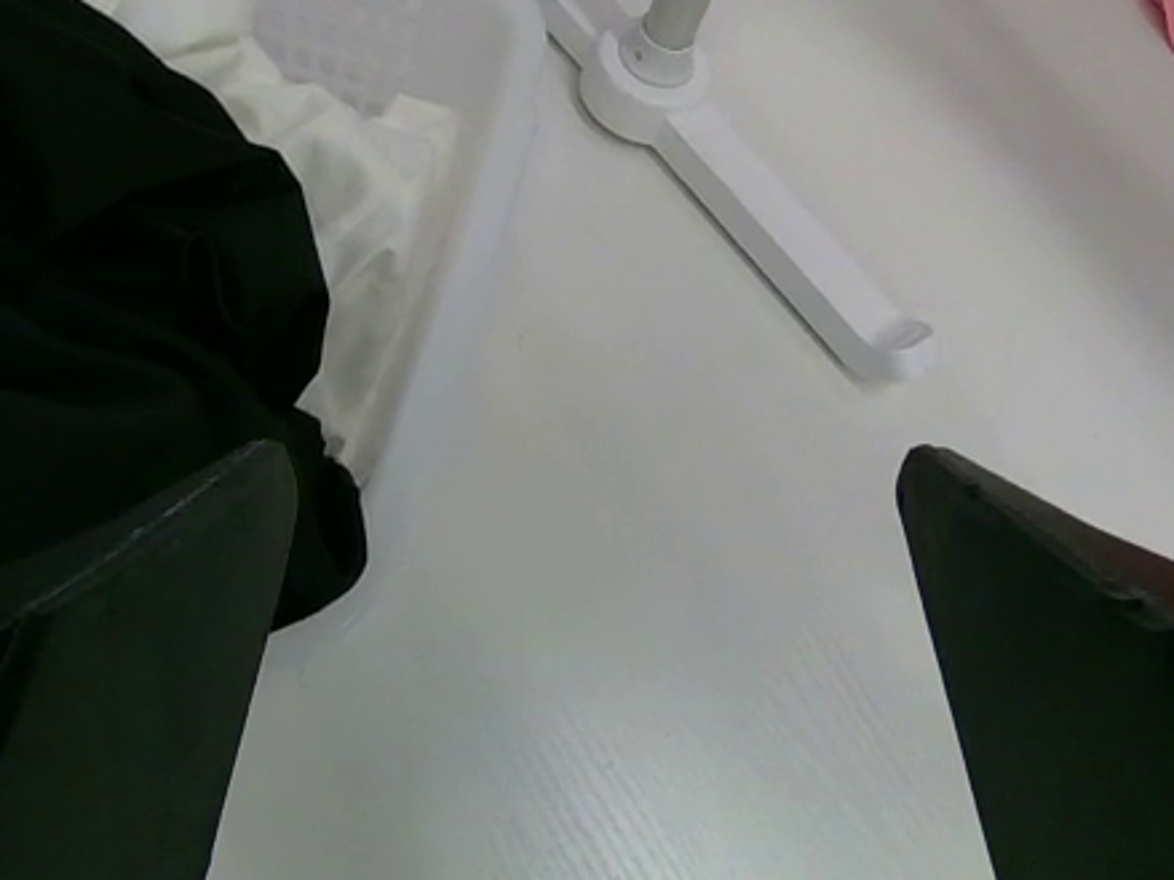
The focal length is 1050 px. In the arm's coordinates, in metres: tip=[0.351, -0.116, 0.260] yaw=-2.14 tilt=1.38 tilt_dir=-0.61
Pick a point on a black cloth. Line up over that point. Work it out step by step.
Black cloth: at (38, 279)
Where the gripper would land: (462, 738)
Offset right in the picture: about -0.125 m
Offset up in the picture: about 0.085 m
Picture right, in the arm's axes = (cos(yaw), sin(yaw)) = (cos(-2.14), sin(-2.14)) = (-0.539, -0.842)
Picture up, in the arm's axes = (-sin(yaw), cos(yaw)) = (0.842, -0.539)
Move = offset right * picture right + offset up * picture up = -0.125 * (-0.539, -0.842) + 0.085 * (0.842, -0.539) = (0.139, 0.059) m
Goal = tip + move = (0.351, -0.116) + (0.139, 0.059) = (0.490, -0.057) m
Distance to move = sqrt(0.139^2 + 0.059^2) = 0.151 m
Lined up before moving (within 0.02 m)? 0.151 >= 0.02, so no
